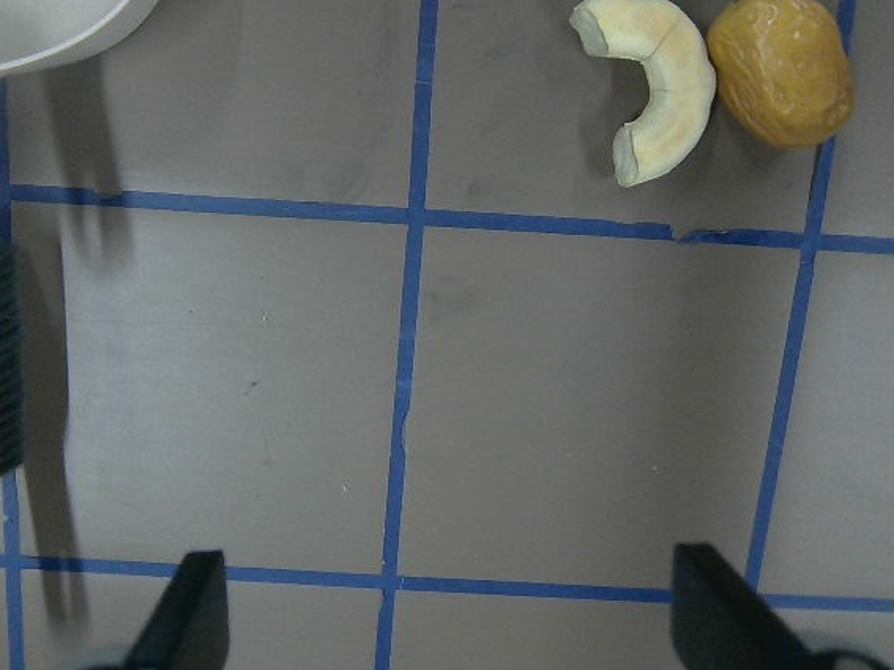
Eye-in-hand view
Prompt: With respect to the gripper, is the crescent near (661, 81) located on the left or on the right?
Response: right

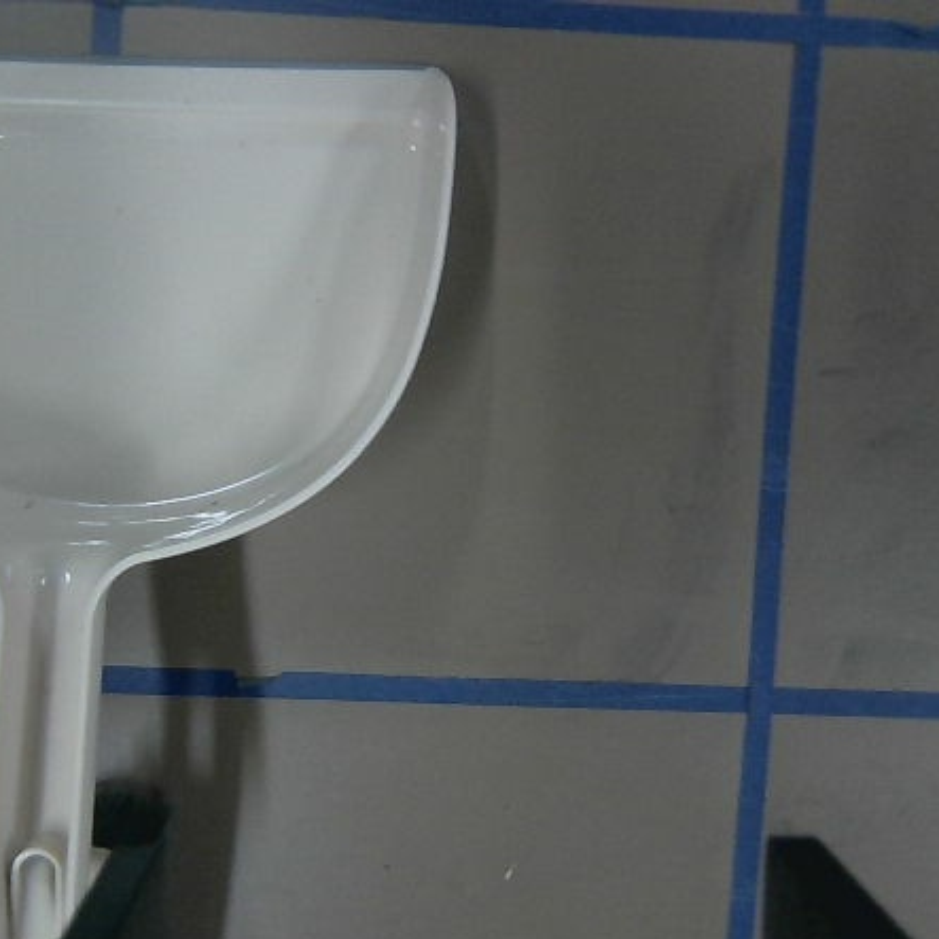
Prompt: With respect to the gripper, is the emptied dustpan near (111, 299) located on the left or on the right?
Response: left

